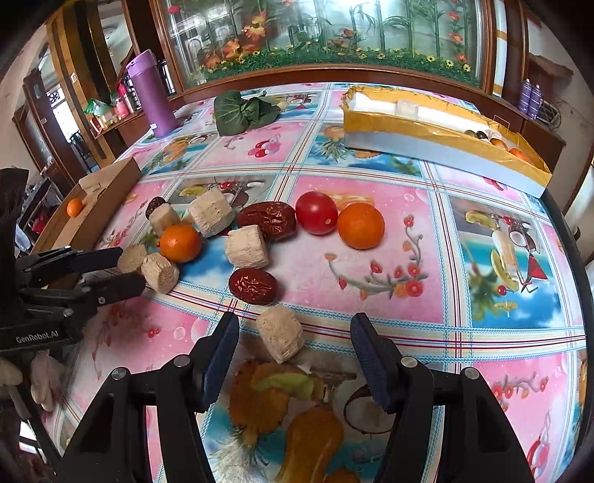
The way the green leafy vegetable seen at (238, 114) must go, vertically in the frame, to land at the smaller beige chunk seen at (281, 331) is down.
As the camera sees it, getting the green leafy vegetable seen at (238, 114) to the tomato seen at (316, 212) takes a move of 10 cm right, 19 cm down and 15 cm back.
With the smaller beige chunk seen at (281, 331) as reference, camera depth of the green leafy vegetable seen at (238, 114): farther.
